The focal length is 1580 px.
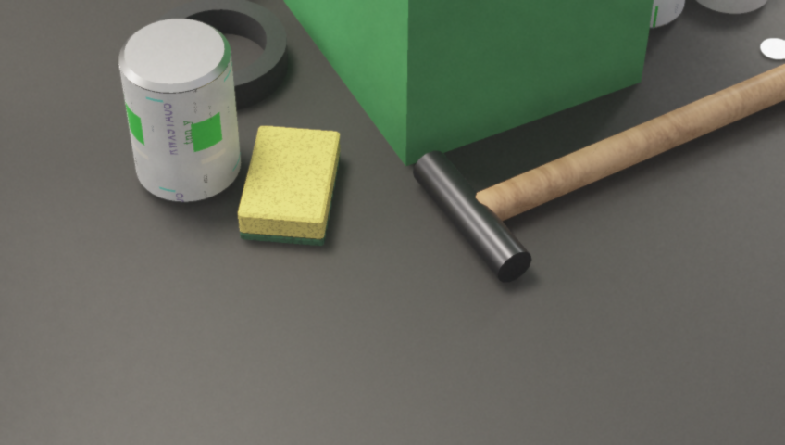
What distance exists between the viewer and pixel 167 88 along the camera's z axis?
1.021 metres

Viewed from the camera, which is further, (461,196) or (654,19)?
(654,19)

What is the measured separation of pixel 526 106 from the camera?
1144mm

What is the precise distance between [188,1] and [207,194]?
0.739 feet

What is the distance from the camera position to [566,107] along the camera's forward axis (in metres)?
1.167

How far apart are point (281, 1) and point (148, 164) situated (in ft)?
0.773

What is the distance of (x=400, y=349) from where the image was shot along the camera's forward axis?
39.79 inches

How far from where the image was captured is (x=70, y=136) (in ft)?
3.758

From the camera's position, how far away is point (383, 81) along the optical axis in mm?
1108

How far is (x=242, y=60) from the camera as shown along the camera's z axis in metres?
1.204

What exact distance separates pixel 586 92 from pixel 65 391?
441 millimetres

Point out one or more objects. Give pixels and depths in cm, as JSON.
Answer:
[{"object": "sponge", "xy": [290, 185], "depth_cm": 107.6}, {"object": "hammer", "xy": [578, 170], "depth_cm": 109.1}]

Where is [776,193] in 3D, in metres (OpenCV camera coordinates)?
(0.270, -0.021, 1.109)

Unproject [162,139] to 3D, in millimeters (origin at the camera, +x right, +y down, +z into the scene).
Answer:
(-154, -55, 1052)

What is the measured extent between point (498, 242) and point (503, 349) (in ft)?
0.242

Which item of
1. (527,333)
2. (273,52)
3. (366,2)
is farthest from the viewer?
(273,52)

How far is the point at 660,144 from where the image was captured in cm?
111.7

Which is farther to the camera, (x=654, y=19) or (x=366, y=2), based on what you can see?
(x=654, y=19)
